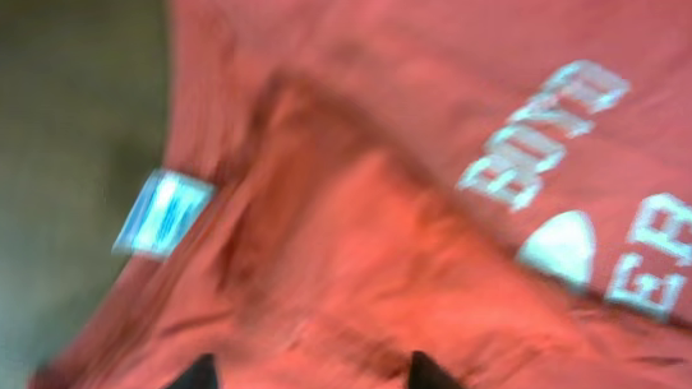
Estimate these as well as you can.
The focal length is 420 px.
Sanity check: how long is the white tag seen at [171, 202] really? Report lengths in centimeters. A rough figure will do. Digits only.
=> 4
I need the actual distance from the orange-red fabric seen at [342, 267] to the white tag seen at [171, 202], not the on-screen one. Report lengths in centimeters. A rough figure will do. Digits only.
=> 9
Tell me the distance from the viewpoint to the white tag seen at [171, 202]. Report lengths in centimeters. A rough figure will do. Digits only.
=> 19
